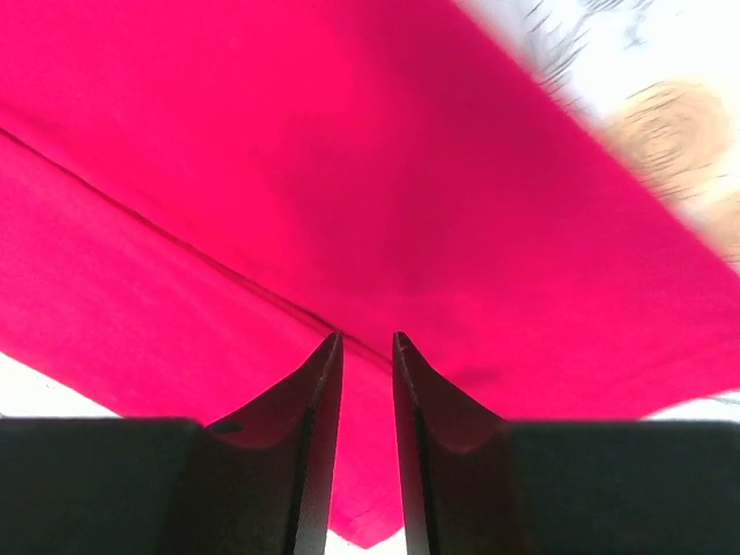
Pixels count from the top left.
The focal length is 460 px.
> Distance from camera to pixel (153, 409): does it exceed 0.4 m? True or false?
False.
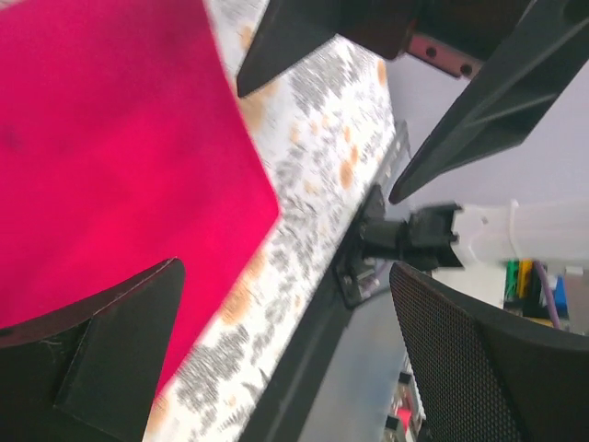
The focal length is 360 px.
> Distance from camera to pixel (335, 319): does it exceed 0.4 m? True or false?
True.
